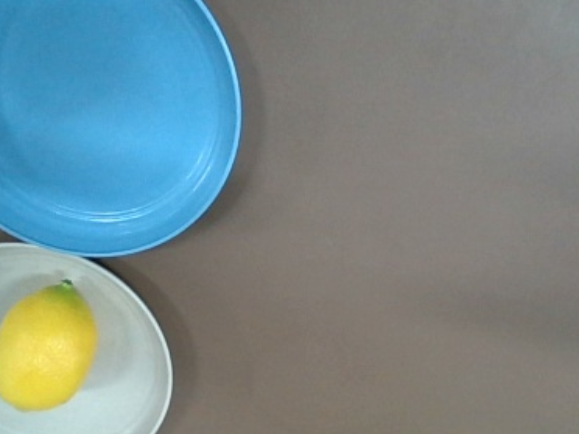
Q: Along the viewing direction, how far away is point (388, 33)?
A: 36.0 cm from the camera.
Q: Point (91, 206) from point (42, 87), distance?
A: About 8.0 cm apart.
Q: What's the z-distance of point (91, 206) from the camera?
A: It's roughly 40.4 cm from the lens.
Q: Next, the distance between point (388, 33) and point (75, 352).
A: The distance is about 28.5 cm.
